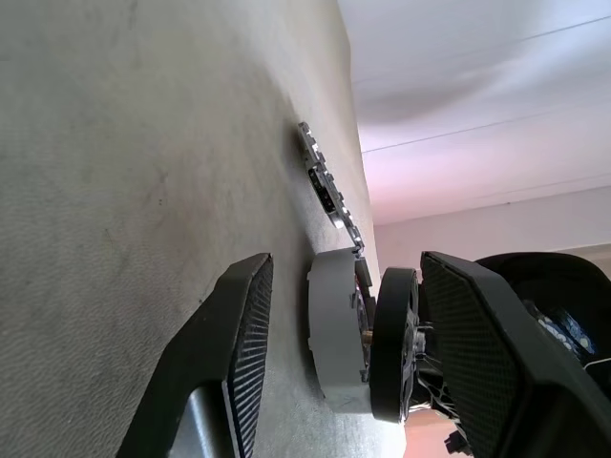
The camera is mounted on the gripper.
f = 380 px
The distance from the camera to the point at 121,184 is 9.0 centimetres.
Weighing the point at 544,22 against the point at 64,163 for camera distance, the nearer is the point at 64,163.
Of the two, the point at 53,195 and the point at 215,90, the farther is the point at 215,90.
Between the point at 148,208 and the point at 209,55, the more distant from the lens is the point at 209,55.
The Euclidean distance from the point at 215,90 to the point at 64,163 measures 8.6 centimetres.
